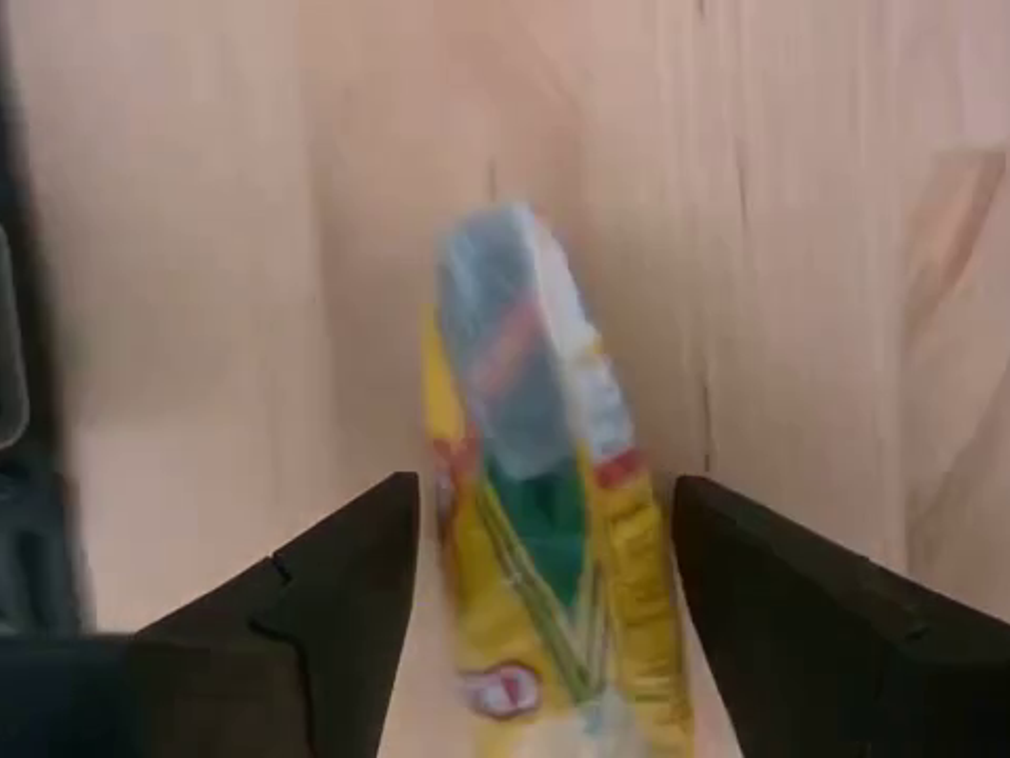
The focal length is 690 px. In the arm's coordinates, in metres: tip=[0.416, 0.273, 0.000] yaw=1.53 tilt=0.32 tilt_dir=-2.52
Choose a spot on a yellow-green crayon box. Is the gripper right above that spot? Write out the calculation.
Yellow-green crayon box: at (543, 535)
Where the gripper would land: (563, 499)
Error right in the picture ≈ -0.001 m
Error up in the picture ≈ 0.000 m
Picture right, in the arm's axes = (cos(yaw), sin(yaw)) = (cos(1.53), sin(1.53)) = (0.041, 0.999)
Picture up, in the arm's axes = (-sin(yaw), cos(yaw)) = (-0.999, 0.041)
Move = error right × picture right + error up × picture up = -0.001 × (0.041, 0.999) + 0.000 × (-0.999, 0.041) = (0.000, -0.001) m
New position = tip + move = (0.416, 0.273) + (0.000, -0.001) = (0.416, 0.272) m
Length of the move = √(0.000² + (-0.001)²) = 0.001 m
Lined up (within 0.02 m)? 0.001 < 0.02, so yes
